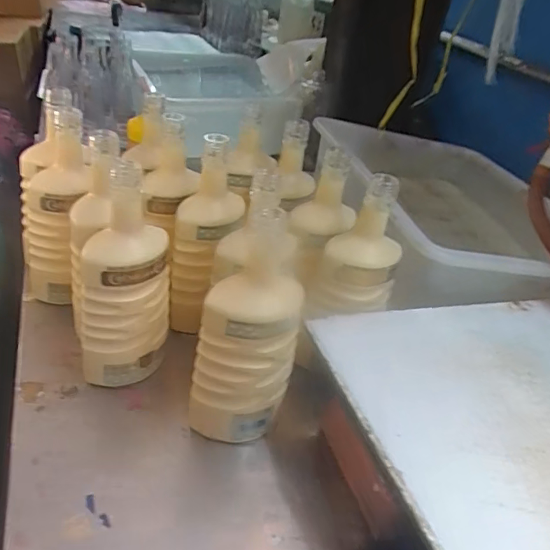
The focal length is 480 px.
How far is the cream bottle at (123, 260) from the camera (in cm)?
53.1
